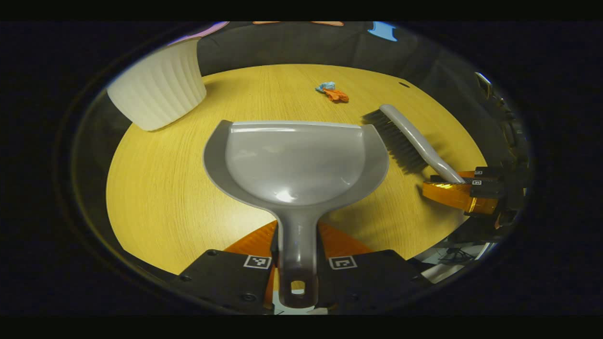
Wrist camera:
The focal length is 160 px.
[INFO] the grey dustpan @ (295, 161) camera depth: 18.4cm
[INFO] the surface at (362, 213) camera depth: 15.9cm
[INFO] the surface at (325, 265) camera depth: 6.5cm
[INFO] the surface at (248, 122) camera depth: 19.2cm
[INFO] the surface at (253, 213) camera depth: 15.3cm
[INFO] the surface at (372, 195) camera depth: 17.1cm
